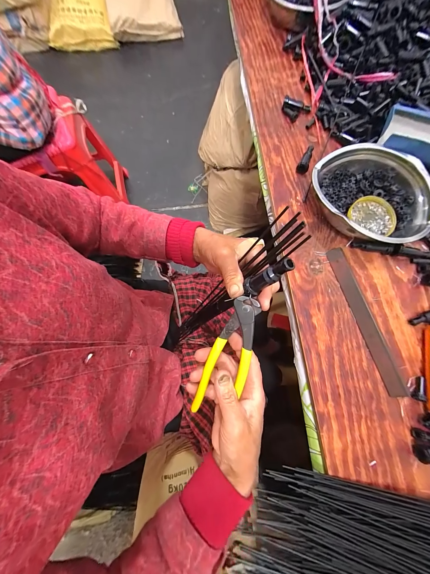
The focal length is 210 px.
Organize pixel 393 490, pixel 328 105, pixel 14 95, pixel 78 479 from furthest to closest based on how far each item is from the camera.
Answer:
pixel 14 95, pixel 328 105, pixel 393 490, pixel 78 479

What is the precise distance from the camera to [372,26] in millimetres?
520

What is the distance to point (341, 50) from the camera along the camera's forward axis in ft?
1.716

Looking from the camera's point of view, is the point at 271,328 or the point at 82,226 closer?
the point at 82,226

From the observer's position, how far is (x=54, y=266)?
0.193 m

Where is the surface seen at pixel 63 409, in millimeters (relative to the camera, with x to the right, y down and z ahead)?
(-123, 99, 174)

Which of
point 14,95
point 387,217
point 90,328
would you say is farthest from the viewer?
point 14,95

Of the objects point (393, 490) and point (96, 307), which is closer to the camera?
point (96, 307)

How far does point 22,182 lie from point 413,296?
0.606m

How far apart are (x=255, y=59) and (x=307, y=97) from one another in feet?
0.618

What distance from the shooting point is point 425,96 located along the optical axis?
0.451 meters

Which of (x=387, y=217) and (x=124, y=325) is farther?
(x=387, y=217)

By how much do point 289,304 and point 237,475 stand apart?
28.6cm

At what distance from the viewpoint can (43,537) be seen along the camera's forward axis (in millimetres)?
158

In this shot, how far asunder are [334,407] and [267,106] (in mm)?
677

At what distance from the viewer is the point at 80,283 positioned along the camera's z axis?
0.210m

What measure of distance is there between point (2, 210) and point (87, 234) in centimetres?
13.5

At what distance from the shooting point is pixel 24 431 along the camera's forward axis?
0.146 meters

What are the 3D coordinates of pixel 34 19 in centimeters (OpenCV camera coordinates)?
(-139.5, -206.7, 166.1)

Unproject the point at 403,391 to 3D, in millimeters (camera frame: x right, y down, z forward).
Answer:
(307, 171, 351)

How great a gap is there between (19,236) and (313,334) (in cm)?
41.8

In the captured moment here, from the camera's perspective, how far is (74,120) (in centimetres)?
96.2

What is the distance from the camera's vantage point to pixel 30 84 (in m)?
0.709
